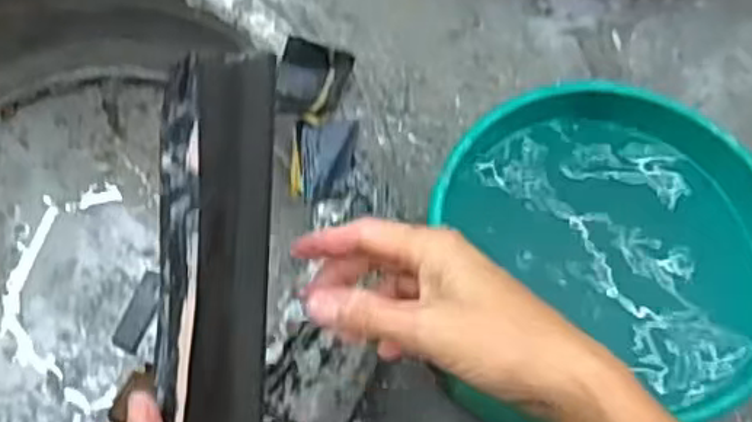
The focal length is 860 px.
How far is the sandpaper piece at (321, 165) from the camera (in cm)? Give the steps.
Edge pixels: (324, 120), (324, 199)
Physical span ≈ 6.6 cm
Apparent span = 199 - 120 = 79 px
Distance from the camera = focal length * physical span / apparent span = 860 * 6.6 / 79 = 71.8 cm
